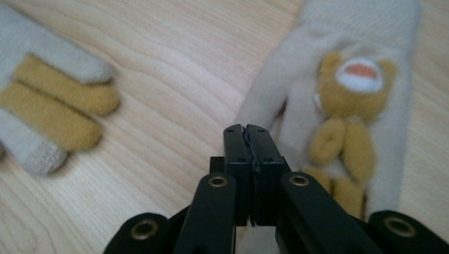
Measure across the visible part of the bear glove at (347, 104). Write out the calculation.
Physical span ≈ 9.5 cm
Edges: (247, 94), (408, 111)
Span in the image = √((408 − 247)² + (111 − 94)²) = 162 px
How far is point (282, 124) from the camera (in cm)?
13.9
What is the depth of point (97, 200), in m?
0.131
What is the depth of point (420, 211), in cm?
12.5
